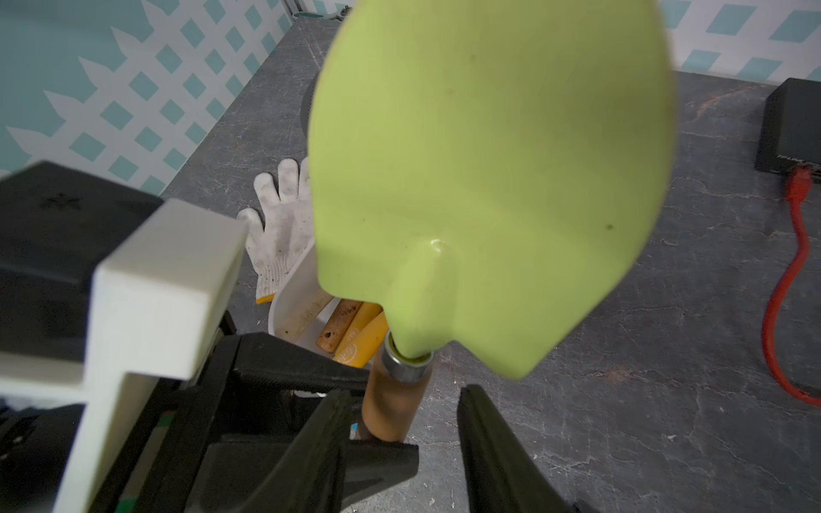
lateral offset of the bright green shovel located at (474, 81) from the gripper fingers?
1.0 centimeters to the right
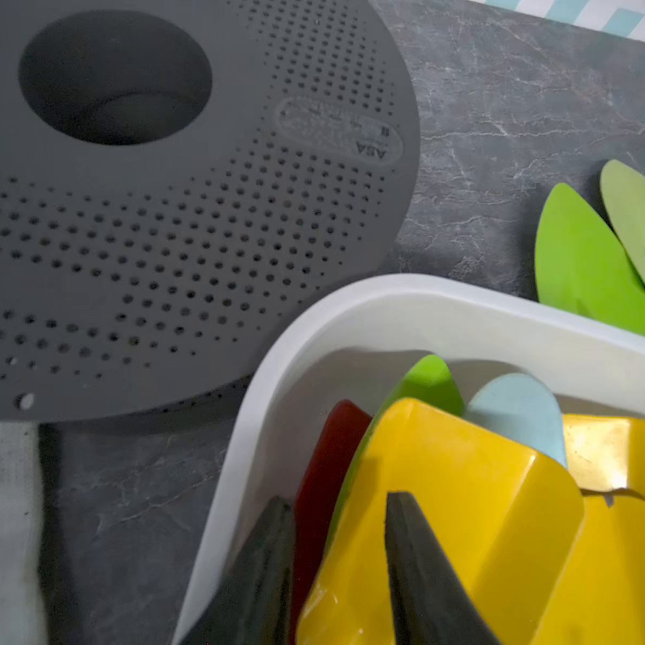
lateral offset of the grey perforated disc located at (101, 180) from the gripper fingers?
6.4 centimeters to the left
